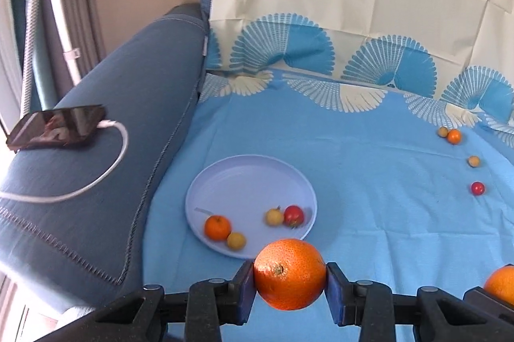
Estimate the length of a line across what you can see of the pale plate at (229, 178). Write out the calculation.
Real span: about 20.0 cm
Edge pixels: (190, 228), (308, 180)
Span in pixels = sqrt((308 - 190)^2 + (228 - 180)^2) = 127 px
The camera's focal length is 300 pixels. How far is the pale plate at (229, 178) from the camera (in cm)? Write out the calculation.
Distance = focal length * real span / span in pixels = 300 * 20.0 / 127 = 47.2 cm
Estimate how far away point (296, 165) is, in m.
0.541
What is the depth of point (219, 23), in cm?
61.4
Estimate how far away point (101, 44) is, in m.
0.808
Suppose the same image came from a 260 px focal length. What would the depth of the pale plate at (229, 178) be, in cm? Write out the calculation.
Distance = focal length * real span / span in pixels = 260 * 20.0 / 127 = 40.9 cm
